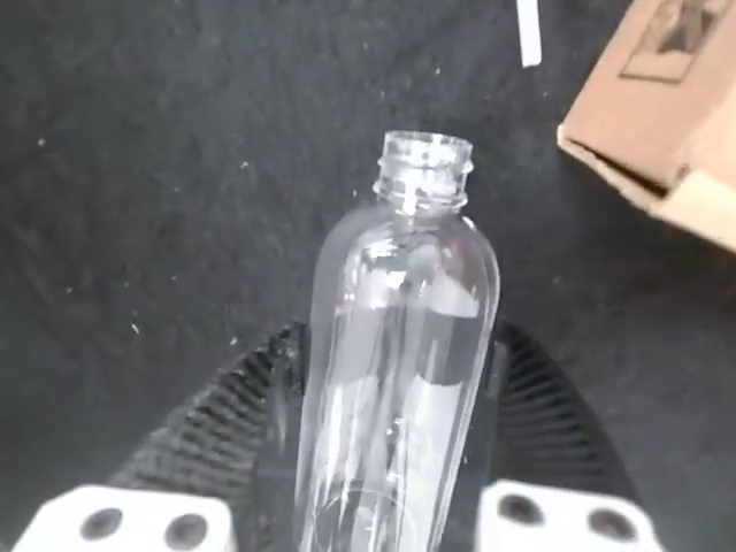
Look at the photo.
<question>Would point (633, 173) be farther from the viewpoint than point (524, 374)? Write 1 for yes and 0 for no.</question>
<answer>0</answer>
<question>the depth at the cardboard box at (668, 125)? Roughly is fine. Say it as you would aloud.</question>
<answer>Eight centimetres</answer>
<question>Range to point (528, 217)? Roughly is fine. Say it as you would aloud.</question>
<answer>Thirteen centimetres</answer>
